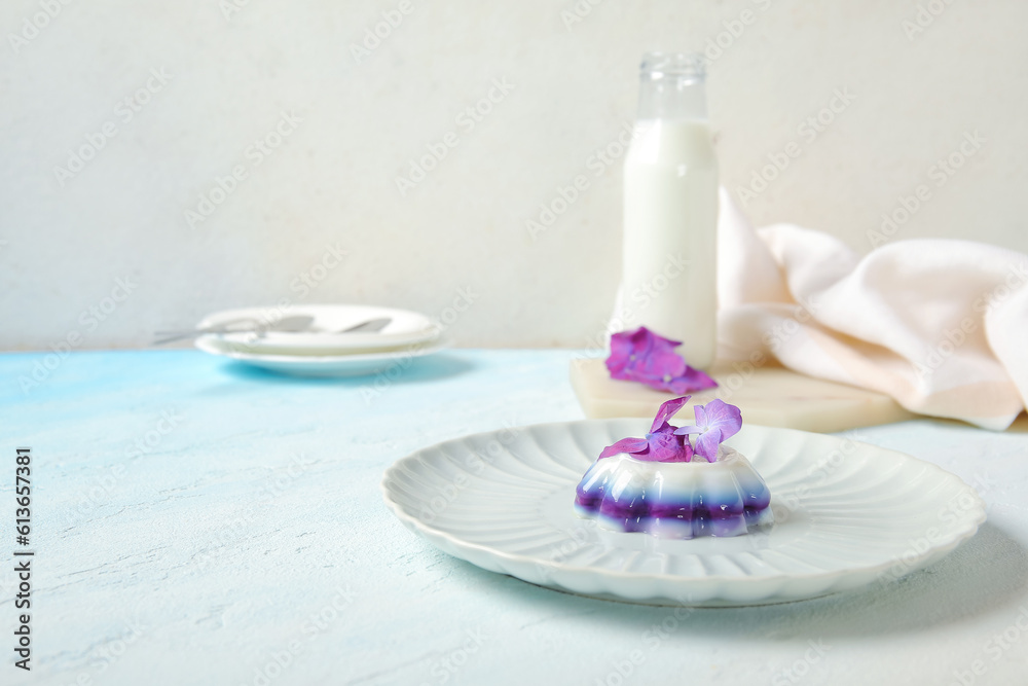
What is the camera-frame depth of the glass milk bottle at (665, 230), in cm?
90.9
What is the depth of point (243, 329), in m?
1.06
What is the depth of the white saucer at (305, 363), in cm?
98.9
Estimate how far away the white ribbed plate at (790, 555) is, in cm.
49.0
